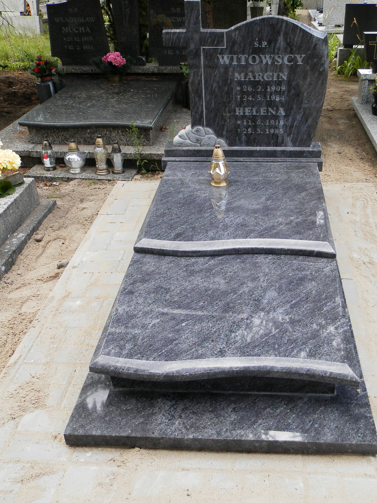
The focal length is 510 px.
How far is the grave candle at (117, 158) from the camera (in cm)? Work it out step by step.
Edges: (114, 143), (119, 173)
Actual size ~ 19.9 cm
Size in the image = sqrt((119 - 114)**2 + (173 - 143)**2) = 30 px
Distance = focal length * actual size / size in the image = 510 * 19.9 / 30 = 338.3 cm
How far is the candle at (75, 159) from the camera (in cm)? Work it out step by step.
Edges: (74, 141), (74, 173)
Actual size ~ 21.0 cm
Size in the image = 173 - 141 = 32 px
Distance = focal length * actual size / size in the image = 510 * 21.0 / 32 = 334.7 cm
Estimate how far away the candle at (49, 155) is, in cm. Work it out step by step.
Edges: (45, 140), (50, 171)
Actual size ~ 21.1 cm
Size in the image = sqrt((50 - 45)**2 + (171 - 140)**2) = 31 px
Distance = focal length * actual size / size in the image = 510 * 21.1 / 31 = 347.1 cm
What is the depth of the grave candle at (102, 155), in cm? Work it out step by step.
Edges: (99, 135), (102, 174)
Actual size ~ 25.9 cm
Size in the image = sqrt((102 - 99)**2 + (174 - 135)**2) = 39 px
Distance = focal length * actual size / size in the image = 510 * 25.9 / 39 = 338.7 cm
